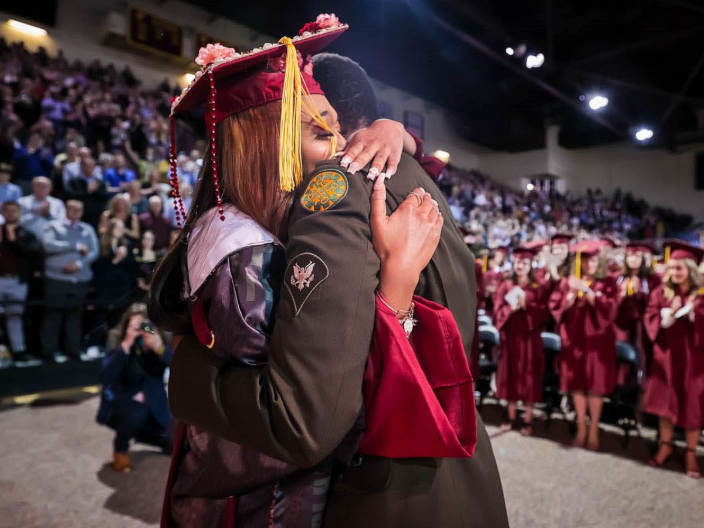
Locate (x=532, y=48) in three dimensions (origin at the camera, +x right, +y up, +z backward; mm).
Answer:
(3997, 4740, -10485)

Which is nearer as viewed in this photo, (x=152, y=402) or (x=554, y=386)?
(x=152, y=402)

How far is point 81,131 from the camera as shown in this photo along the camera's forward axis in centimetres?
939

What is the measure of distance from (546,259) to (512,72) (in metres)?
12.2

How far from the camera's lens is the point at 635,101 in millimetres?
18896

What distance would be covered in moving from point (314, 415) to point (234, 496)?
13.9 inches

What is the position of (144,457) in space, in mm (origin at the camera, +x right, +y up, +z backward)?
(-1767, -1656, -4265)

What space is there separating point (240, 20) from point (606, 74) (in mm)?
12369

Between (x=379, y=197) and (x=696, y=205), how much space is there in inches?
1072

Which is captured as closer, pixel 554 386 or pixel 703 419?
pixel 703 419

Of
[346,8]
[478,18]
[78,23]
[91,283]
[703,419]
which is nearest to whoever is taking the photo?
[346,8]

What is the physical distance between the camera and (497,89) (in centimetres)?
1753

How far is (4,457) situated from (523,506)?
4.03 m

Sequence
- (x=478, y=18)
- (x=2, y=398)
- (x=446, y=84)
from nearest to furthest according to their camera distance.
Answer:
(x=2, y=398)
(x=478, y=18)
(x=446, y=84)

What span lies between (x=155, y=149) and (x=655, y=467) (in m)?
9.46

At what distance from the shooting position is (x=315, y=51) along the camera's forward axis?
1115 millimetres

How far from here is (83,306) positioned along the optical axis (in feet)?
21.4

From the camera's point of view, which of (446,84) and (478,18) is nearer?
(478,18)

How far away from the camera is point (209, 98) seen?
3.54 ft

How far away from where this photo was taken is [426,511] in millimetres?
892

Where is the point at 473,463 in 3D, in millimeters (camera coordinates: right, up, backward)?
(258, -422, -1013)

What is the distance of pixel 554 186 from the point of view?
23414 millimetres

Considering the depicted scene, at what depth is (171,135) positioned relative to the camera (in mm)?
1203
